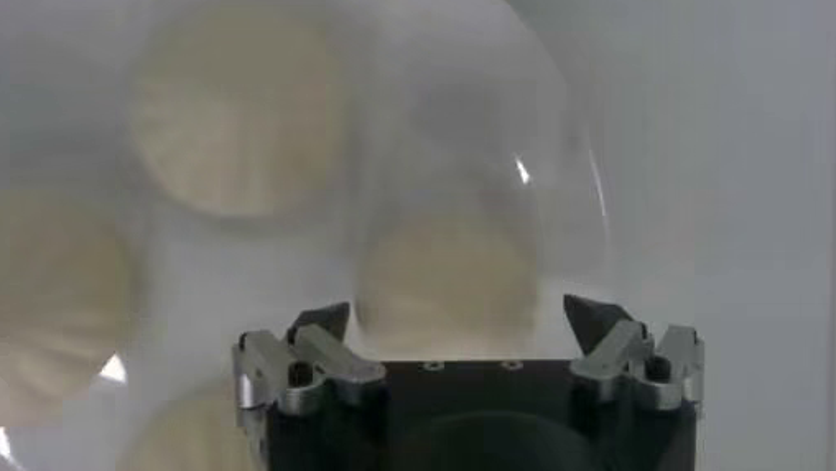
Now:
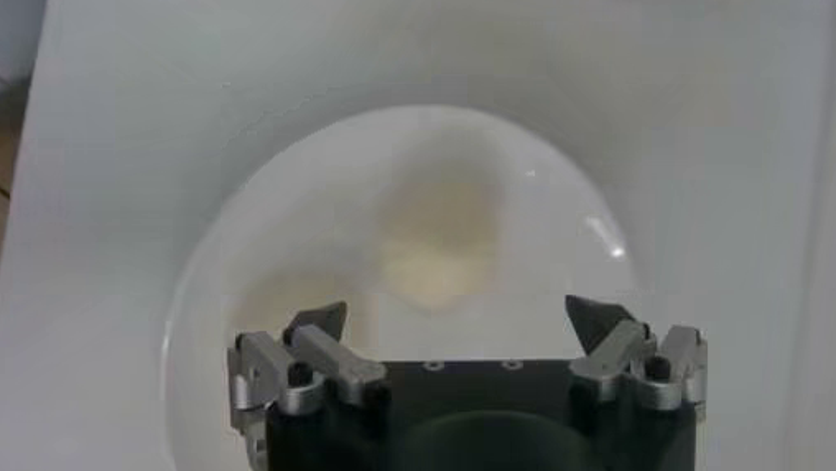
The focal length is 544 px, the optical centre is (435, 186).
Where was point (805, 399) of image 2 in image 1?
out of view
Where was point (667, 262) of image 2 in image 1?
[639, 119]
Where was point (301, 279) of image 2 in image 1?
[9, 194]
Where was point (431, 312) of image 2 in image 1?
[263, 227]
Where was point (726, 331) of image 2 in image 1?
[736, 212]
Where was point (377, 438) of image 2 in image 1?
on the gripper
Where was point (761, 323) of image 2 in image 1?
[783, 196]
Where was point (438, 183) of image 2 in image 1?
[234, 11]
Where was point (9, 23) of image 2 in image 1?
out of view
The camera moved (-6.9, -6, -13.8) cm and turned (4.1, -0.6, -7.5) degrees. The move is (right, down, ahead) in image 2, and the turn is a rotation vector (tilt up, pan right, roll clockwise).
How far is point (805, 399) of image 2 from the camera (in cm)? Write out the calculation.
Match in image 1: out of view, so can't triangulate
Depth by eye ≈ 46.2 cm
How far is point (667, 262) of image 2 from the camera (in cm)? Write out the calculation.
Match in image 1: (639, 119)
Lens distortion: small
Corrected for the turn = (639, 119) rotated by (-4.1, 0.6, 7.5) degrees = (649, 185)
Parallax in y = 185 - 262 = -77 px
Pixels from centre = 185 - 186 = -1 px
Depth = (focal length · move down - pixels from centre · move ahead) / parallax = (544 · (-6) - (-1) · (-13.8)) / (-77) = (-3264 - 13.8) / (-77) = -3277.8 / (-77) = 42.6 cm
